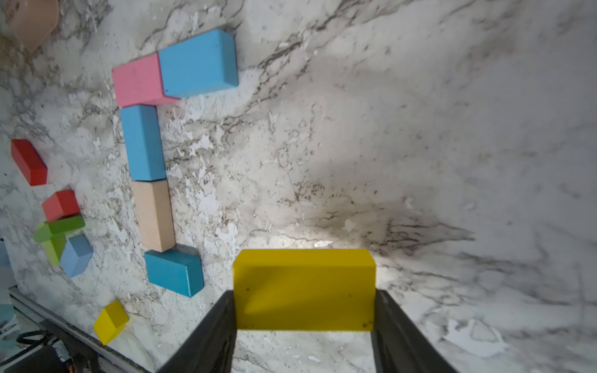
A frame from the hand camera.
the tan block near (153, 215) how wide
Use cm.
It measures about 3.3 centimetres.
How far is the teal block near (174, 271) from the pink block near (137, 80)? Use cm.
Estimated: 14.8 centimetres.
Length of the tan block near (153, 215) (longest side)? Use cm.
Around 5.9 centimetres long.
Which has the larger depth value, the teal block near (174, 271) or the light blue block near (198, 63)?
The teal block is the farther one.
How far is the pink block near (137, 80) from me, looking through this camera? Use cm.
I'd say 16.0 centimetres.
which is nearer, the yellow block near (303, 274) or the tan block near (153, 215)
Pretty sure it's the yellow block.
